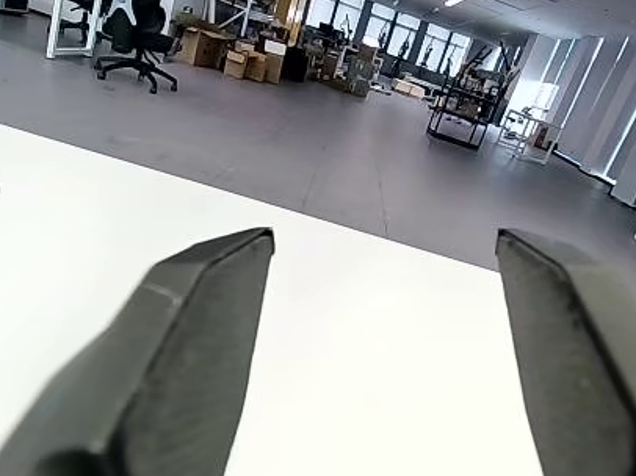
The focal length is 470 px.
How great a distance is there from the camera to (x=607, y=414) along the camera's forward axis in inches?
2.21

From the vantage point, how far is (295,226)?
17.50 inches

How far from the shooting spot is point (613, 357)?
0.183 ft

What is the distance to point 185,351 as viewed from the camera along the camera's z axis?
0.224 ft

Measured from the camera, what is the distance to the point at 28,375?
0.229m

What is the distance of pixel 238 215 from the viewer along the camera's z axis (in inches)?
17.04

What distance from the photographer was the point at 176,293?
71 millimetres

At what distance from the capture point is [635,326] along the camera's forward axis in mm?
58
